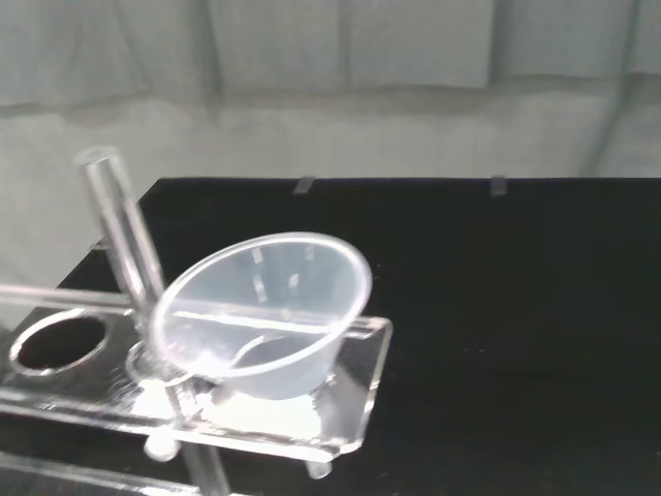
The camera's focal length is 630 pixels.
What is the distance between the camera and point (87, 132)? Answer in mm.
1298 millimetres or so.
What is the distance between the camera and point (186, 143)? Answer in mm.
1289 millimetres or so.
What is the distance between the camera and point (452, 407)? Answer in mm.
488 millimetres or so.
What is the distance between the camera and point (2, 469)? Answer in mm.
479 millimetres or so.
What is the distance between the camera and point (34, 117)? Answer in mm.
1286 millimetres or so.
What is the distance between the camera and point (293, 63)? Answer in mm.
1061 millimetres or so.
